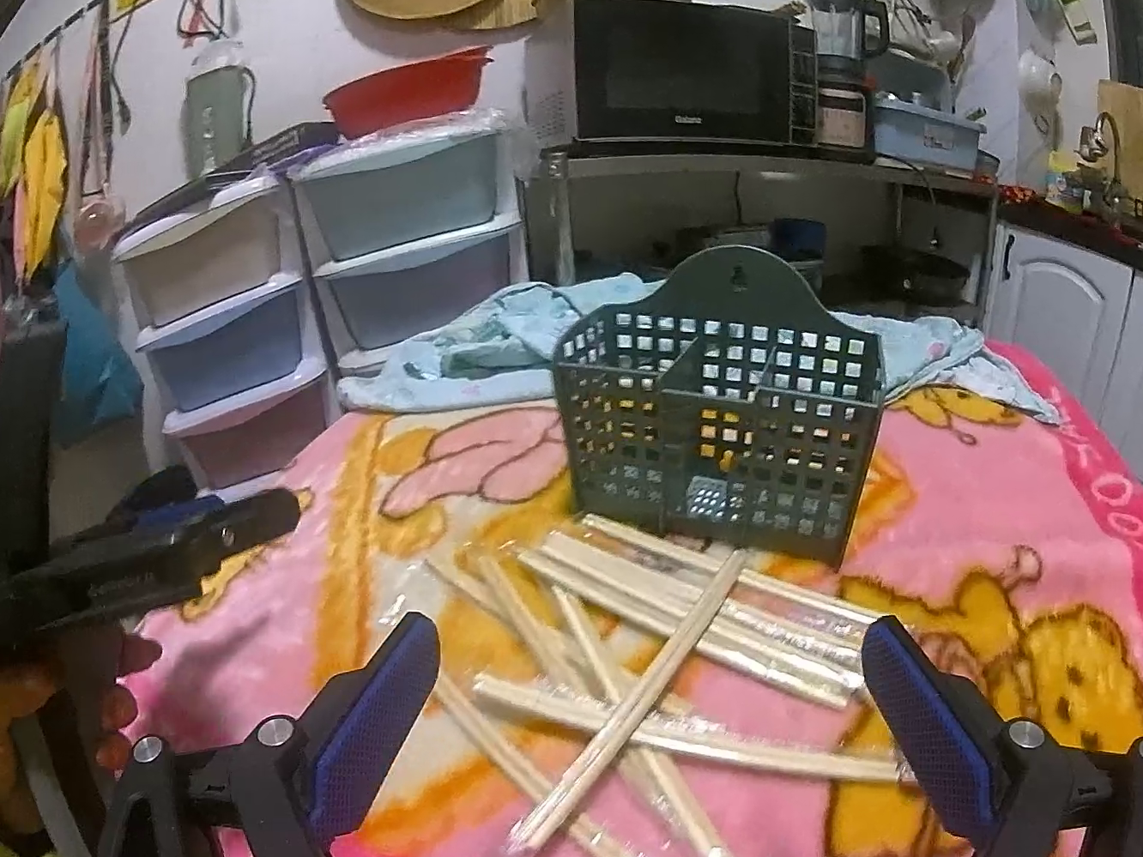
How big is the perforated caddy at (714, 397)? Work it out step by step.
Physical span ~ 17.6 cm
Opposite edges: (689, 534), (742, 247)
Span in the image = sqrt((742 - 689)**2 + (534 - 247)**2) = 292 px
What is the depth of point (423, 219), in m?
0.675
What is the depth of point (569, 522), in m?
0.339
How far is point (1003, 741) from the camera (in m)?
0.061
